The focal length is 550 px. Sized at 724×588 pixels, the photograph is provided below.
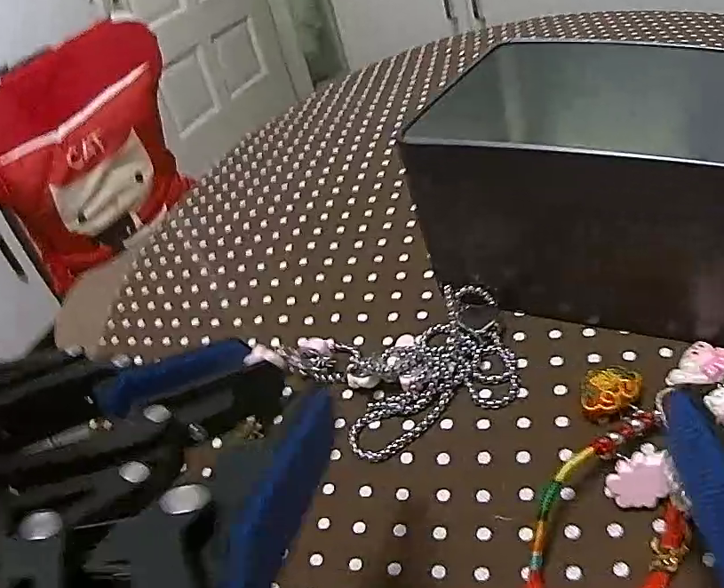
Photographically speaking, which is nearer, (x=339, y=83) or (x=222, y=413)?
(x=222, y=413)

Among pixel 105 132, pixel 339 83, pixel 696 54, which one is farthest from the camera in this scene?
pixel 105 132

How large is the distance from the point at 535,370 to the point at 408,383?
41 millimetres

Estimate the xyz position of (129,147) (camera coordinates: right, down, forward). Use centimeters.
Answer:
(-43.0, -24.6, 90.4)

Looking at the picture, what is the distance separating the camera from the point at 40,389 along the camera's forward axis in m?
0.163

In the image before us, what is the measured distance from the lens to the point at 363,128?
13.33 inches

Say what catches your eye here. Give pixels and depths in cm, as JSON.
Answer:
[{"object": "box", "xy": [634, 221], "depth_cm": 13.5}, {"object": "red cover", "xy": [66, 169], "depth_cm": 84.6}, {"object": "orange knot", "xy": [612, 390], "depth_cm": 14.4}, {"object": "pink flower charm", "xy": [638, 480], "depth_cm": 12.0}]

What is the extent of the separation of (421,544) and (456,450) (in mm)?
31

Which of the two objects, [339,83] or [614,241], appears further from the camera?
[339,83]

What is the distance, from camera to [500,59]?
0.199 metres

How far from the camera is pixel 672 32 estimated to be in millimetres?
346

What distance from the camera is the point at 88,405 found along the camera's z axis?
0.566 ft

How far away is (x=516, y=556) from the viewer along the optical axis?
5.02 inches

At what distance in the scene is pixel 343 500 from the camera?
0.513ft

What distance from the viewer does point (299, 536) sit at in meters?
0.151

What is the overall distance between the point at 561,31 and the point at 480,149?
32.5 cm

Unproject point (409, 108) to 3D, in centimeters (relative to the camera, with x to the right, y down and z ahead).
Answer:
(2.8, -12.1, 34.5)

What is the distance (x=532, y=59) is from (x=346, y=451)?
0.518 feet
